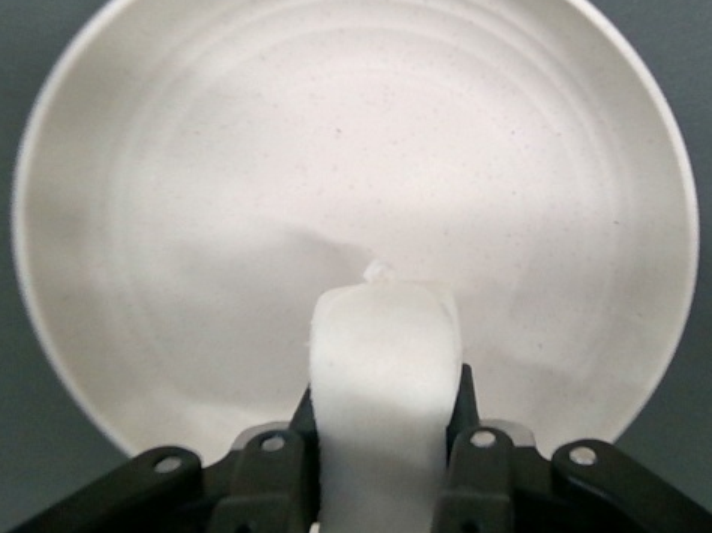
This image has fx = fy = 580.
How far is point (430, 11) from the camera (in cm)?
16.9
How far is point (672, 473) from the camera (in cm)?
23.0
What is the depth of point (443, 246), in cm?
19.5
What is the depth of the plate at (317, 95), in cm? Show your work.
Real size ≈ 19.2 cm
Opposite edges: (14, 195), (689, 174)
Size in the image = √((689 − 14)² + (195 − 174)²) = 675 px
Distance from the camera = focal length × real size / size in the image = 580 × 19.2 / 675 = 16.5 cm
